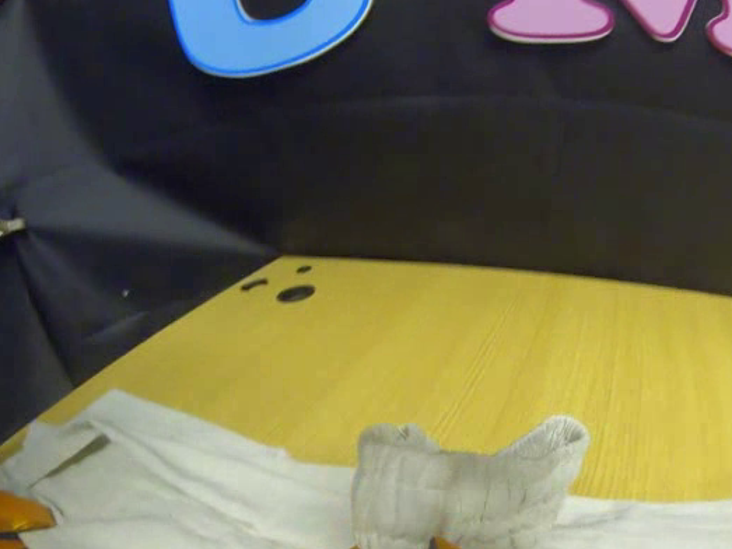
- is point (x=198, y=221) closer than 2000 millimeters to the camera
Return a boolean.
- true
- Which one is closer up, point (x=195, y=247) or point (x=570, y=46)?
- point (x=570, y=46)
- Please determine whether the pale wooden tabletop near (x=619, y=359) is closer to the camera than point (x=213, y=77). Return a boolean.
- true
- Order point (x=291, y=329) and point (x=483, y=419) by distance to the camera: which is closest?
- point (x=483, y=419)
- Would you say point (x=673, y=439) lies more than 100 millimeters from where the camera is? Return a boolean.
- true
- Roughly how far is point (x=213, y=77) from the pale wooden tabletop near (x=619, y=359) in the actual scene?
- 639 millimeters
